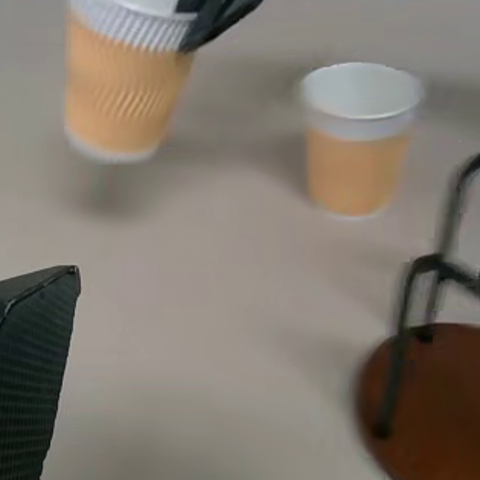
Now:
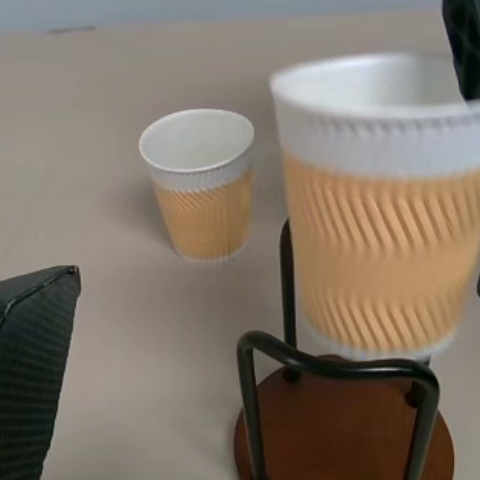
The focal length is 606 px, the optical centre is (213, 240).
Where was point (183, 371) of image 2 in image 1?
[311, 314]
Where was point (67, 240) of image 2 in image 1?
[208, 177]
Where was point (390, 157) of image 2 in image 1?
moved
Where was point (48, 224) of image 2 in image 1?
[190, 160]
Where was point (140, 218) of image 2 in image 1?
[282, 167]
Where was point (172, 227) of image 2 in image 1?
[318, 176]
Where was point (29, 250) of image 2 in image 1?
[170, 181]
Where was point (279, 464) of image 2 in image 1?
[404, 416]
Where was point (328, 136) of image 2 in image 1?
moved
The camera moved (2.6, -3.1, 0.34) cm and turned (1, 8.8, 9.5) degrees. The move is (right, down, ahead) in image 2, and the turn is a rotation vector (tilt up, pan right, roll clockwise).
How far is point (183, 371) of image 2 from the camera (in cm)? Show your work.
Same point in image 1: (311, 314)
Lens distortion: small
Corrected for the turn = (311, 314) rotated by (-1, -8.8, -9.5) degrees = (229, 314)
Shift in y = 314 - 371 = -57 px
Pixels from centre = 314 - 240 = 74 px
Depth = (focal length * move down - pixels from centre * move ahead) / shift = (606 * (-3.1) - 74 * 0.34) / (-57) = (-1878.6 - 25.16) / (-57) = -1903.76 / (-57) = 33.4 cm
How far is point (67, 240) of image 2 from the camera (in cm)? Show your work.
Same point in image 1: (208, 177)
Lens distortion: small
Corrected for the turn = (208, 177) rotated by (-1, -8.8, -9.5) degrees = (105, 196)
Shift in y = 196 - 240 = -44 px
Pixels from centre = 196 - 240 = -44 px
Depth = (focal length * move down - pixels from centre * move ahead) / shift = (606 * (-3.1) - (-44) * 0.34) / (-44) = (-1878.6 - (-14.96)) / (-44) = -1863.64 / (-44) = 42.4 cm
